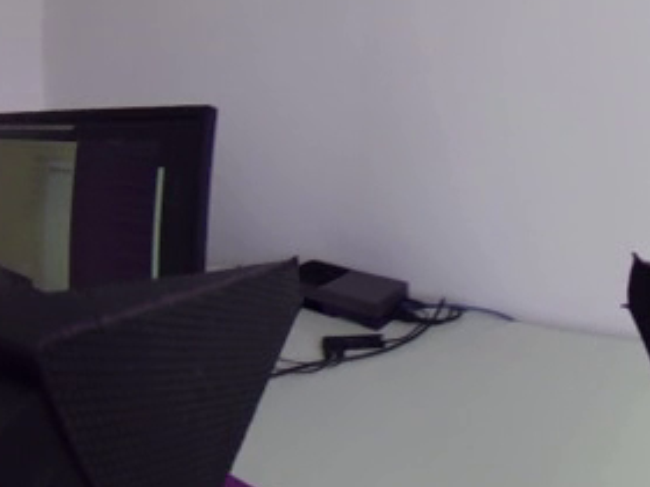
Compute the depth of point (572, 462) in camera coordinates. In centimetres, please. 56.0 cm
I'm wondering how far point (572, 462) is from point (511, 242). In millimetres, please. 440 mm
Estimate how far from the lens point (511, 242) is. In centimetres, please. 89.5 cm
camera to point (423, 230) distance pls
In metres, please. 1.007 m
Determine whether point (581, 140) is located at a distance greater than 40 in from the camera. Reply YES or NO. NO
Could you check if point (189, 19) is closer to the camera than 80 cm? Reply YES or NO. NO
